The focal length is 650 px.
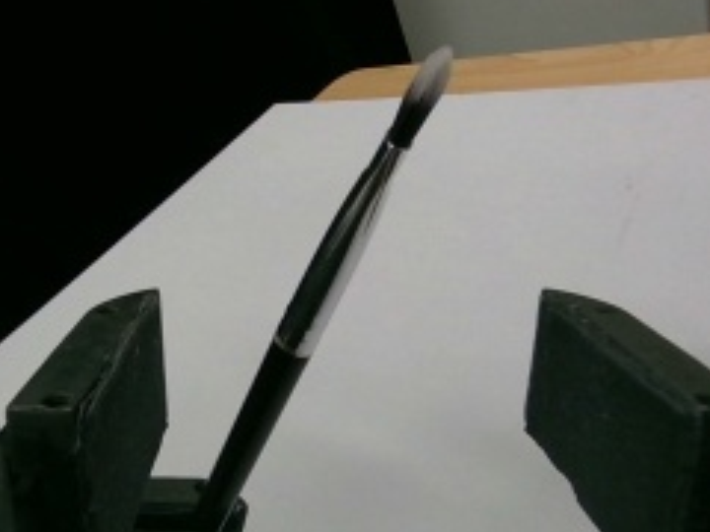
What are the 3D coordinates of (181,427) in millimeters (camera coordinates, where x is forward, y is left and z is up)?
(308, 86, -80)

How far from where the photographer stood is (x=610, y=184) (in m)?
0.334

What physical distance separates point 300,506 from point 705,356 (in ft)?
0.518

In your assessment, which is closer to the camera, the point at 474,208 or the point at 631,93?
the point at 474,208

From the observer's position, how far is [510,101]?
1.443ft

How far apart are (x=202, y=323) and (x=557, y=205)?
20.5cm

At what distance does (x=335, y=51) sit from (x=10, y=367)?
1335 mm

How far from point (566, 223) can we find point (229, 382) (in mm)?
184

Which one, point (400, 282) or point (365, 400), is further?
point (400, 282)

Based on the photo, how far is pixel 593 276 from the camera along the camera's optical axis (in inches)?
11.39

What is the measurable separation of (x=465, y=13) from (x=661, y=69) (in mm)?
1290

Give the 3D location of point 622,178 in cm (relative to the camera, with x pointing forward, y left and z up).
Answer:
(33.4, -13.1, 4.3)

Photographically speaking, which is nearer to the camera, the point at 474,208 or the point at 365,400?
the point at 365,400

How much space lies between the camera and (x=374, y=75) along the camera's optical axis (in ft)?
2.056

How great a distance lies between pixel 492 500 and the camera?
0.223m

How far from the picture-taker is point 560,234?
31.8cm

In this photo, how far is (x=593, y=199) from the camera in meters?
0.330

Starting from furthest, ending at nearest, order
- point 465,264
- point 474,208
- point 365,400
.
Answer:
point 474,208
point 465,264
point 365,400

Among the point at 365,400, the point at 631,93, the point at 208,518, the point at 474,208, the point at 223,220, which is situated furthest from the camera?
the point at 223,220

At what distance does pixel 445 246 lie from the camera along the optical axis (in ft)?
1.129

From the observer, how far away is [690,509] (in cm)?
7.2

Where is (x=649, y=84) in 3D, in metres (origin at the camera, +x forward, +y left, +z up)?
(0.390, -0.167, 0.104)

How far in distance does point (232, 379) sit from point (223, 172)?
0.258 meters
